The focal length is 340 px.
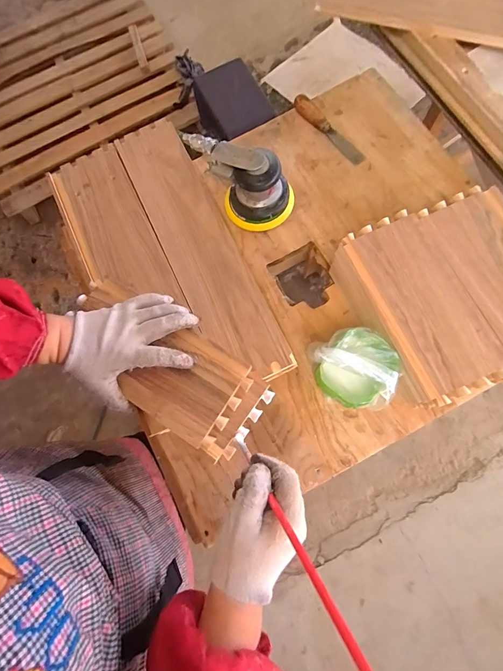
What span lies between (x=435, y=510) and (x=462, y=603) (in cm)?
28.2

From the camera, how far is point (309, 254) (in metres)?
1.24

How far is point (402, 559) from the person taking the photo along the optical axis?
1181 millimetres

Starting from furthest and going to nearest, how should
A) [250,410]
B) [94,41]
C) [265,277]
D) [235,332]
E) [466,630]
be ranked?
[94,41], [466,630], [265,277], [235,332], [250,410]

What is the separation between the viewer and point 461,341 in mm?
437

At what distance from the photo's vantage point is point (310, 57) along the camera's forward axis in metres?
1.71

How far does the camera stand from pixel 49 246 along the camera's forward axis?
1575 mm

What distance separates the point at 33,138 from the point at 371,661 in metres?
2.52

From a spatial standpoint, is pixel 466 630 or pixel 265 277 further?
pixel 466 630

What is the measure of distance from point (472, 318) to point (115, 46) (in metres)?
2.07

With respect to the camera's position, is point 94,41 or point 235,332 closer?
point 235,332

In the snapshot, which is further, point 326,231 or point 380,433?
point 326,231

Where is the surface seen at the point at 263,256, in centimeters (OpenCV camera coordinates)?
(1.9, -13.2, 58.3)

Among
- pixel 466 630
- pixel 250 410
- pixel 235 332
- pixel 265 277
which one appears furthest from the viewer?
pixel 466 630

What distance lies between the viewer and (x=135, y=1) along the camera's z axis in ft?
5.69

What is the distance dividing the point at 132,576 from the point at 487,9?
0.99 m

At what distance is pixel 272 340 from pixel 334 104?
495 millimetres

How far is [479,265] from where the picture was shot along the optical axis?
0.46 meters

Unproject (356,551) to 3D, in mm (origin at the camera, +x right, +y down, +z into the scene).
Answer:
(369, 759, 1199)

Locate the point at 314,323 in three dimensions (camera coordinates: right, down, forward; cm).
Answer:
(10.0, -1.8, 54.7)

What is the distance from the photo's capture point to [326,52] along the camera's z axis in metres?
1.71

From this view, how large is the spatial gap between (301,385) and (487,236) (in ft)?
1.05

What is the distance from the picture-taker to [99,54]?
1688 mm
